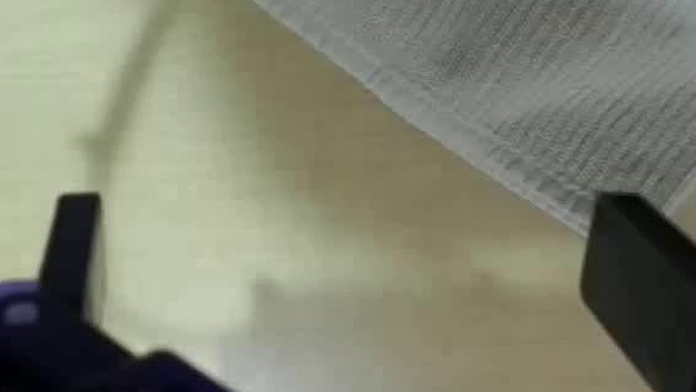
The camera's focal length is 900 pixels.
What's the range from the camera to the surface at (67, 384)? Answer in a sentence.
The estimated depth of the surface at (67, 384) from the camera is 0.098 meters.
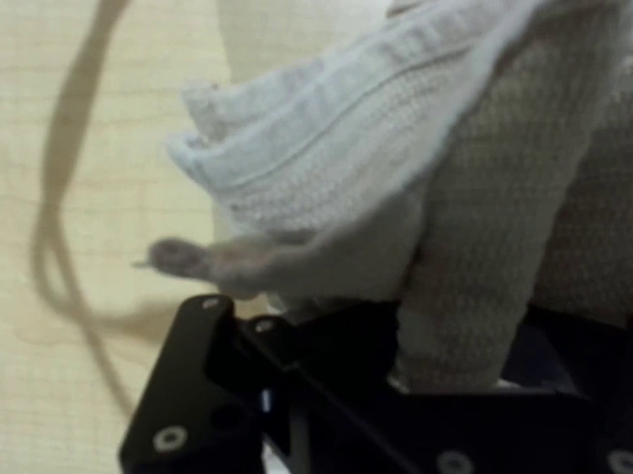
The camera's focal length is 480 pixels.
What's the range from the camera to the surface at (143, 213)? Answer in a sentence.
The estimated depth of the surface at (143, 213) from the camera is 0.153 meters.
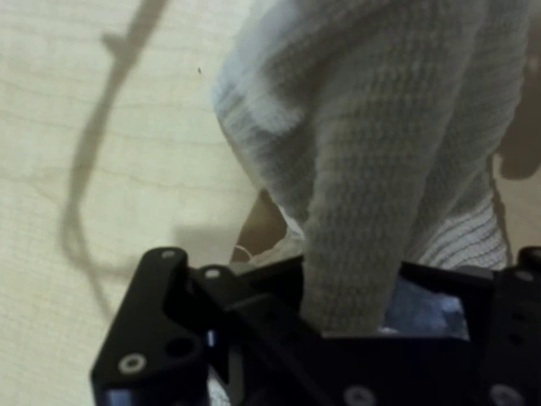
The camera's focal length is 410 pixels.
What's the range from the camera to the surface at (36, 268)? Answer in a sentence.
The estimated depth of the surface at (36, 268) from the camera is 0.224 meters.
